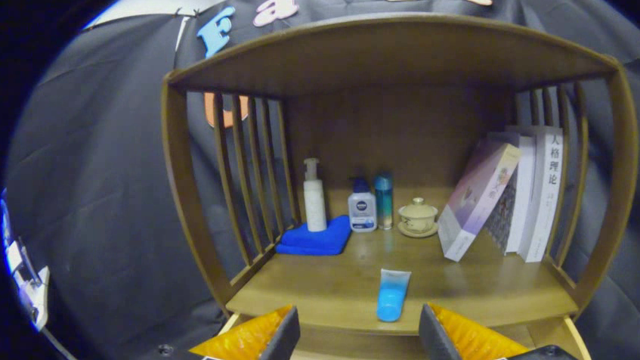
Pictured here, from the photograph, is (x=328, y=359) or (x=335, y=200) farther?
(x=335, y=200)

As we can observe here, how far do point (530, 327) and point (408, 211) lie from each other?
372 mm

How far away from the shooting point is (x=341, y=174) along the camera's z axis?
0.567 m

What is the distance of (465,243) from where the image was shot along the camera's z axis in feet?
1.101

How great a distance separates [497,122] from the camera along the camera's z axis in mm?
427

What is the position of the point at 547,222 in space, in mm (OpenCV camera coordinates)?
(368, 65, 261)

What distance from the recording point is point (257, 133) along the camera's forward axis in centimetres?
45.1

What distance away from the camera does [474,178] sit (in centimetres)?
38.7

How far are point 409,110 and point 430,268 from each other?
14.73 inches

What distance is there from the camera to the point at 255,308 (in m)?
0.299

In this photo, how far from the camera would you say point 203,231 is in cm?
30.1

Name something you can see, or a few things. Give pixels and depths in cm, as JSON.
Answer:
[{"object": "white pump bottle", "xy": [313, 197], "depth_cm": 54.4}, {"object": "little lidded cup", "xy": [418, 216], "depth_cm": 44.5}, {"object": "blue tube", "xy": [393, 295], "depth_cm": 25.5}, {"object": "blue cloth", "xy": [316, 240], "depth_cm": 46.9}]

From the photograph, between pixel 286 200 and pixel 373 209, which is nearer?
pixel 373 209

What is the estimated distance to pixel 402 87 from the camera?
0.472 meters

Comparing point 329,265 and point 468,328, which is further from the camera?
point 329,265

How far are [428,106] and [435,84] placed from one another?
6.2 cm

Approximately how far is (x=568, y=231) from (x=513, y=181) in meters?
0.143

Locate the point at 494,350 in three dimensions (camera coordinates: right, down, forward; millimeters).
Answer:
(70, 81, 56)
